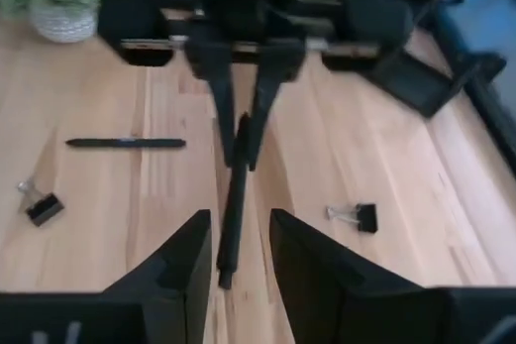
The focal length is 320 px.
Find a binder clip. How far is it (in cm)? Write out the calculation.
Location: (361, 215)
Edge pixels: (329, 219), (376, 219)
Span in the image = 376 - 329 = 47 px
Real span ~ 5.3 cm
Depth = focal length * real span / span in the image = 320 * 5.3 / 47 = 36.1 cm
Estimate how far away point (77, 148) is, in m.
0.375
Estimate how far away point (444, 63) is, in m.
0.525
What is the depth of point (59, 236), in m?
0.323
